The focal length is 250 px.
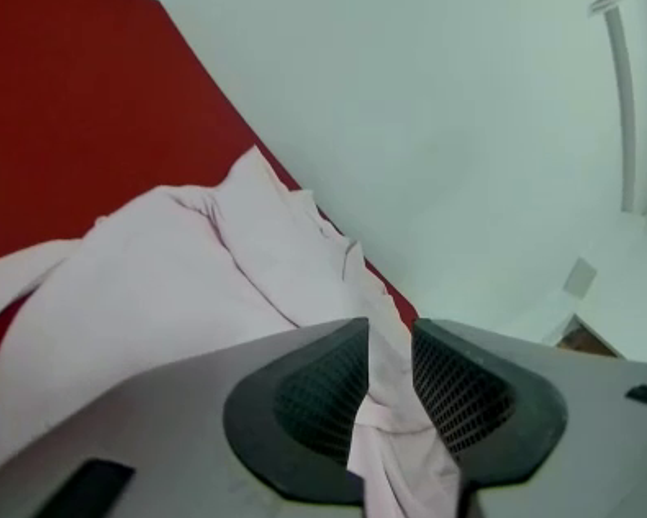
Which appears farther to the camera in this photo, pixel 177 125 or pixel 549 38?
pixel 549 38

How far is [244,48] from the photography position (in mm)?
433

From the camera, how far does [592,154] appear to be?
0.595m

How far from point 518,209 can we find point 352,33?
32.23 inches

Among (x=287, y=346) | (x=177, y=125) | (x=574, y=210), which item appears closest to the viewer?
(x=287, y=346)

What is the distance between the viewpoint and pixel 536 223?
30.34 inches

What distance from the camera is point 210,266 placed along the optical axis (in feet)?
0.710

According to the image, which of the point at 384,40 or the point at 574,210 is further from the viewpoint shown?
the point at 574,210

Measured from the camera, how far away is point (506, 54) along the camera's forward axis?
41.2cm

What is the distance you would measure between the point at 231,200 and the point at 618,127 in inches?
60.43

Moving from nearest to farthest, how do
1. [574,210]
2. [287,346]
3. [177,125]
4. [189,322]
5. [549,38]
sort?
1. [287,346]
2. [189,322]
3. [177,125]
4. [549,38]
5. [574,210]

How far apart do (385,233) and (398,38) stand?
1.781ft

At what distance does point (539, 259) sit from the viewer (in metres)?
0.894

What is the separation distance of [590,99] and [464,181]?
2.290 feet

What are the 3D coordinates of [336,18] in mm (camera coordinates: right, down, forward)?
(-5, -525, 396)

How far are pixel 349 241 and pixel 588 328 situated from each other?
4.811 ft

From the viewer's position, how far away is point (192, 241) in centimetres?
21.0

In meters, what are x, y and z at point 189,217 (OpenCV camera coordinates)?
(-0.122, -0.033, 0.220)

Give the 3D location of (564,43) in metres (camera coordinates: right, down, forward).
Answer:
(0.760, -0.684, 0.353)

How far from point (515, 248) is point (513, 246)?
16 mm

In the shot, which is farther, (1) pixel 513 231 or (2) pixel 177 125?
(1) pixel 513 231

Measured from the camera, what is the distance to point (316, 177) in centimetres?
62.0

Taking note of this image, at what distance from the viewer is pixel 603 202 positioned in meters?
0.747
